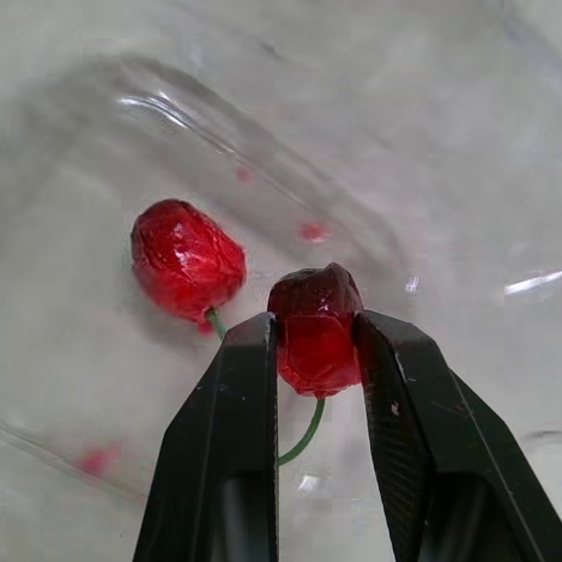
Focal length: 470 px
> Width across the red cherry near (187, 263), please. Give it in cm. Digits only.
3.2
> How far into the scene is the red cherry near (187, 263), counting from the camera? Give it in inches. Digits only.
4.7
